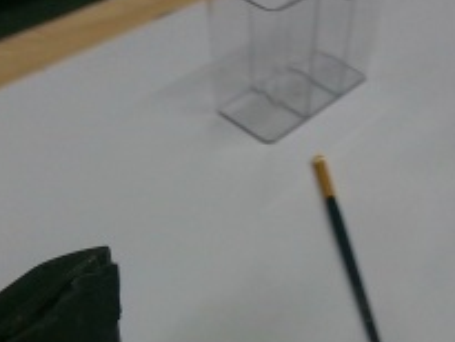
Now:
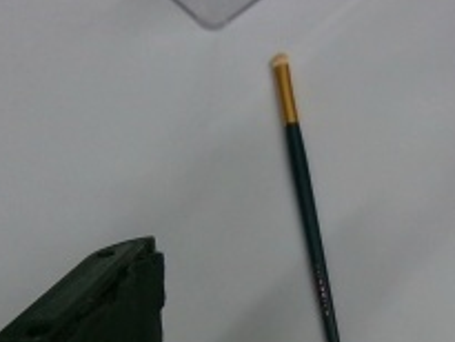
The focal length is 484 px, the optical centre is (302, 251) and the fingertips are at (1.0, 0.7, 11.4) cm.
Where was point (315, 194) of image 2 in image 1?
[352, 243]
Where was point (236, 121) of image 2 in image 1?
[284, 203]
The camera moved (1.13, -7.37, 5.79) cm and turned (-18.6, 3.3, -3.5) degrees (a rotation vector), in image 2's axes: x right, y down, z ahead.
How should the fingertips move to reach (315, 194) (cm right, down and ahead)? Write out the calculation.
In image 1: (352, 243)
Lens distortion: small
With the camera's turn undone = (352, 243) rotated by (18.6, -3.3, 3.5) degrees = (331, 82)
Parallax in y = 82 - 194 = -112 px
Pixels from centre = 82 - 251 = -169 px
Depth = (focal length * move down - pixels from centre * move ahead) / parallax = (484 * (-7.37) - (-169) * 5.79) / (-112) = (-3567.08 - (-978.51)) / (-112) = -2588.57 / (-112) = 23.1 cm
Right of the camera = (x - centre x) * depth / focal length = (315 - 302) * 23.1 / 484 = 0.6 cm
Down from the camera = (y - centre y) * depth / focal length = (194 - 251) * 23.1 / 484 = -2.7 cm
Offset = (right, down, depth) - fingertips = (0.6, -2.7, 23.1) - (1.0, 0.7, 11.4) = (-0.4, -3.4, 11.7) cm
Would the fingertips close on that exact spot? no
